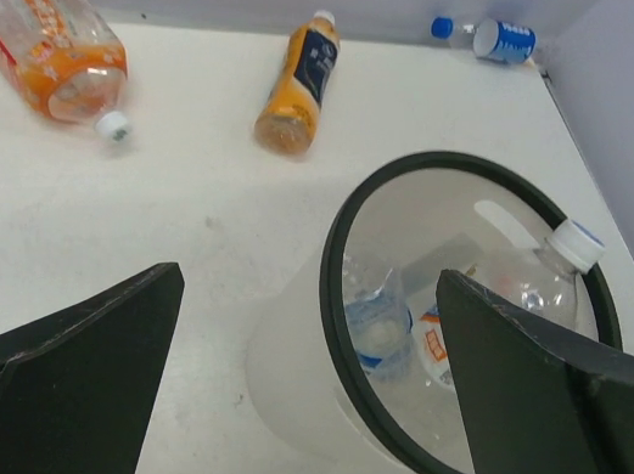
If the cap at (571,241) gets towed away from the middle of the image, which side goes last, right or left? left
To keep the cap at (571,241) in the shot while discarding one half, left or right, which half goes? left
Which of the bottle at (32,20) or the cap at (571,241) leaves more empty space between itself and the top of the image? the cap
